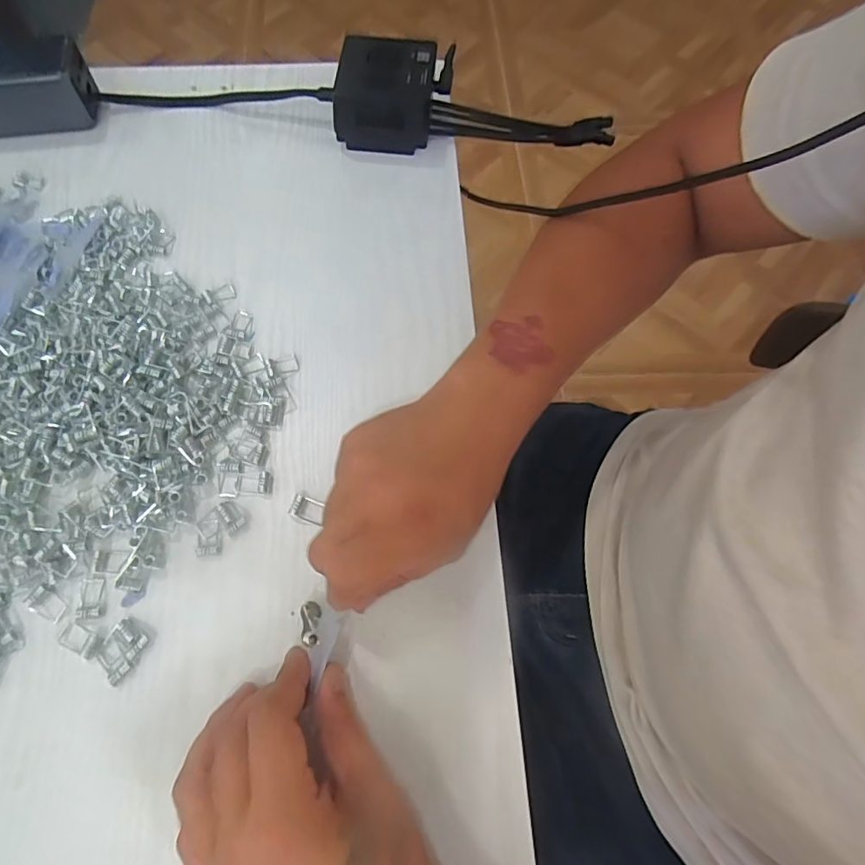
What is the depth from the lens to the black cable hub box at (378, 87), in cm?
42.4
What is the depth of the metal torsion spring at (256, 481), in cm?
32.3
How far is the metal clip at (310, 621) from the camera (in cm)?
28.1
